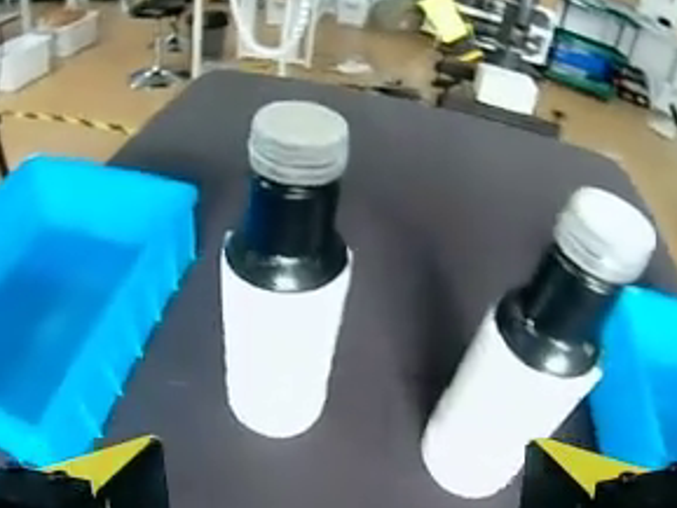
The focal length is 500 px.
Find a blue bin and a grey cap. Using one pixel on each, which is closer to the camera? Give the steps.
Blue bin: pixel (15, 333), depth ≈ 29.6 cm
Grey cap: pixel (296, 136), depth ≈ 18.2 cm
Compare the depths: 18.2 < 29.6
Closer to the camera: grey cap
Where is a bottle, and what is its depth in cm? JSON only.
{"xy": [525, 371], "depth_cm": 21.1}
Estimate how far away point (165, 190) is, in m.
0.349
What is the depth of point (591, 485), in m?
0.077
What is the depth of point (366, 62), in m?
3.005
